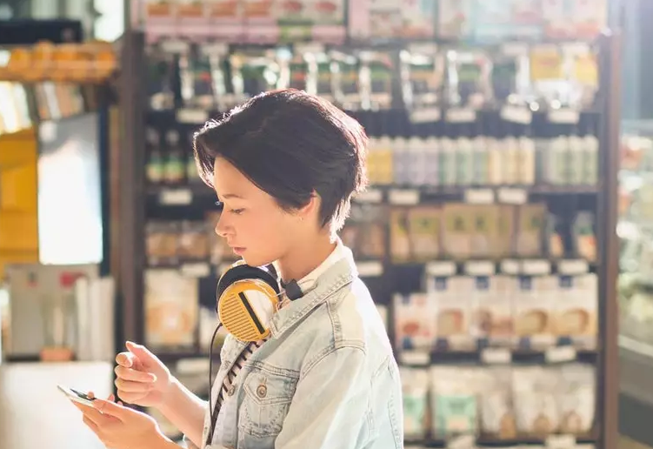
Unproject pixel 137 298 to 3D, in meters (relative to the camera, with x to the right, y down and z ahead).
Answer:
(-0.71, 0.28, 5.67)

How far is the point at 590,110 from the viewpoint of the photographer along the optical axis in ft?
19.6

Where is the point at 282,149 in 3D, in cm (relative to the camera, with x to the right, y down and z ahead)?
(-6, -11, 220)

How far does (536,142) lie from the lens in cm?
599

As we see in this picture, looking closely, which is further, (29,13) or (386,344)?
(29,13)

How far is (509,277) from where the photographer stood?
596 centimetres

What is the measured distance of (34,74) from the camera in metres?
5.64

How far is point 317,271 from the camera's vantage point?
2.31 meters

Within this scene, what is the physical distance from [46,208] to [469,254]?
1666 millimetres

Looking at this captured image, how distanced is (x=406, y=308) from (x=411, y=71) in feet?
2.98

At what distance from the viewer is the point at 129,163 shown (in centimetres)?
562

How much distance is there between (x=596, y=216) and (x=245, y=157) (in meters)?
4.03

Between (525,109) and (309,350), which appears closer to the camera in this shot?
(309,350)

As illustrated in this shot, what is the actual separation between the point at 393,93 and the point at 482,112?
455 millimetres

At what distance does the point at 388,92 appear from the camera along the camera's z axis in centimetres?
576

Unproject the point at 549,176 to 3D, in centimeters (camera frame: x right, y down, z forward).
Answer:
(87, -19, 595)

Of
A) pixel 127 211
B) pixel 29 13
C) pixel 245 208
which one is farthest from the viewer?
pixel 29 13

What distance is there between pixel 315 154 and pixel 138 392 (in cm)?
48

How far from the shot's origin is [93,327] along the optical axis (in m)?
5.63

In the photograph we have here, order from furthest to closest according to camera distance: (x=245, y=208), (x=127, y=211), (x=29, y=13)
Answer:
(x=29, y=13), (x=127, y=211), (x=245, y=208)

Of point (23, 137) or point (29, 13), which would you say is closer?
point (23, 137)

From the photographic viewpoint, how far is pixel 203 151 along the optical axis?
2283 mm

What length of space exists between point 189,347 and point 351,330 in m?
3.53
